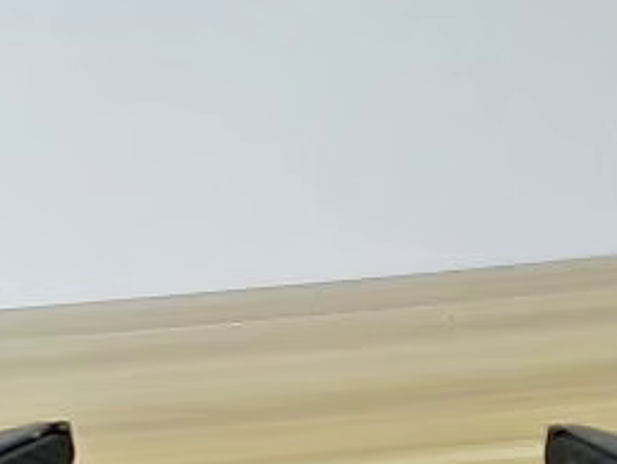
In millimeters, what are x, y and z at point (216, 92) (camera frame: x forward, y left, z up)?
(582, 71, 105)

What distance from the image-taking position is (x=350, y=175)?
605 mm

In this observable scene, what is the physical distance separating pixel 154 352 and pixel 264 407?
159 mm

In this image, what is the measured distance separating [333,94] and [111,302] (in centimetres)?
25.8

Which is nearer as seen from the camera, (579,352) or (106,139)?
(579,352)

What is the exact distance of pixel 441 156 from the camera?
0.605 m

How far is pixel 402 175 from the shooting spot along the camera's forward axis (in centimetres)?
60.9

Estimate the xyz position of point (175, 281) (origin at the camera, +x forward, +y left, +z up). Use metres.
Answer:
(0.631, 0.116, -0.043)

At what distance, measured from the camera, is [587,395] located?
1.194 feet

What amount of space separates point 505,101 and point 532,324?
0.188 metres

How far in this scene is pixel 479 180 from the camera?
613 millimetres

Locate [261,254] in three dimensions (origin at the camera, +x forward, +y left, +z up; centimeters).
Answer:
(61.9, 4.0, -2.0)

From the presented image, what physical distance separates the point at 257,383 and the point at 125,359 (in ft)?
0.412

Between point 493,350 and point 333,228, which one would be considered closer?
point 493,350

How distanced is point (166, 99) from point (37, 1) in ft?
0.374

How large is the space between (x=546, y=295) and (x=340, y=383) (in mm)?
229

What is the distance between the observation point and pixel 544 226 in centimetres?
62.3

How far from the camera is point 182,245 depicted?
24.03 inches

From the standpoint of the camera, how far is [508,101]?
1.955 ft

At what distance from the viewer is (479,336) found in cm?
48.8
